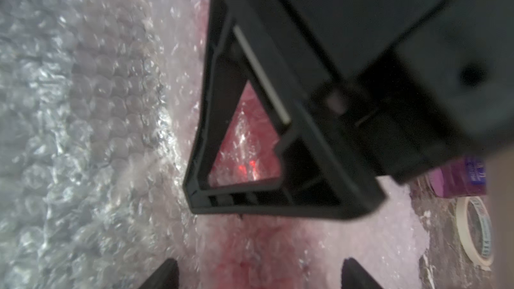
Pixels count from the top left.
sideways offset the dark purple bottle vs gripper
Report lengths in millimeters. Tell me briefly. Roughly 227 millimeters to the right.
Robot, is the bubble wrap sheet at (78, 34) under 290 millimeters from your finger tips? Yes
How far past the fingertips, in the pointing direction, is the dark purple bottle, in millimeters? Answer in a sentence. I'd say 144 millimeters.
